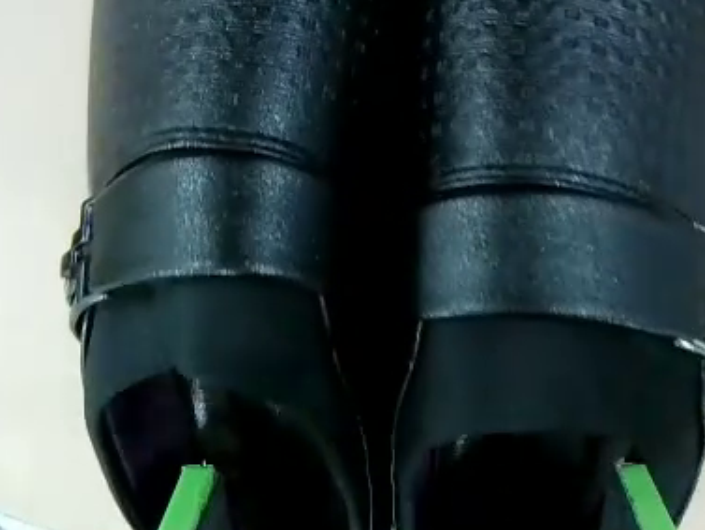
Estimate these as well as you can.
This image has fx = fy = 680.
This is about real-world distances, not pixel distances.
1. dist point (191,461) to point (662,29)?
about 12.3 cm
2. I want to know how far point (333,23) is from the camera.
about 12.5 cm
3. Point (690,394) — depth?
about 11.4 cm
